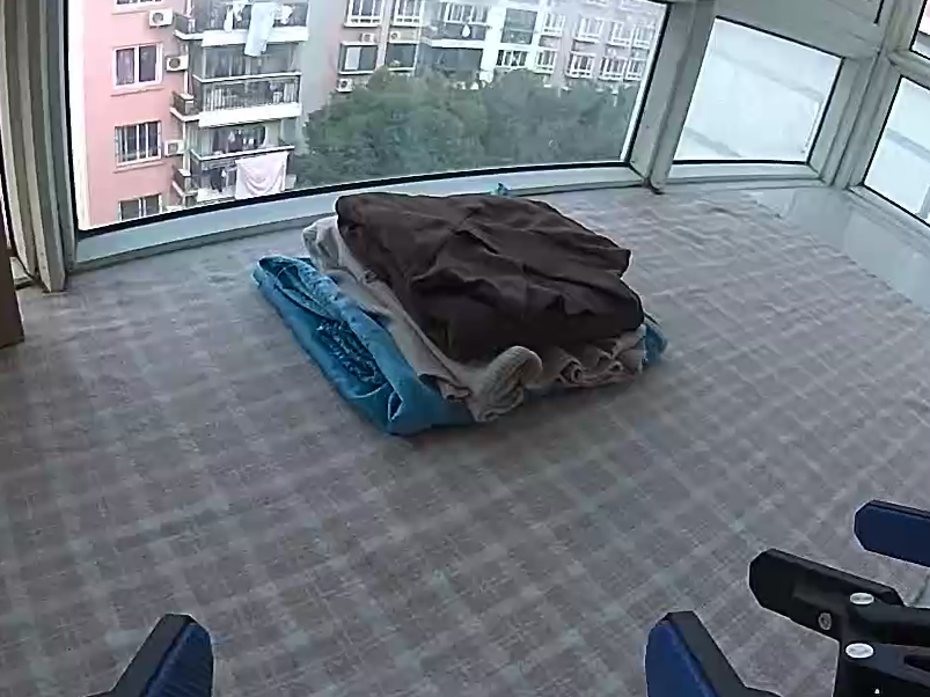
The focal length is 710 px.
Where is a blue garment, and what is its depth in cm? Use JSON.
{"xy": [329, 327], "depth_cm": 59.1}
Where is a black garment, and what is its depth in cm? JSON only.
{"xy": [490, 273], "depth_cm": 58.1}
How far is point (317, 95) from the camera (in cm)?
73.3
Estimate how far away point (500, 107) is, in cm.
88.8
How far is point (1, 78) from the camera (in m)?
0.498
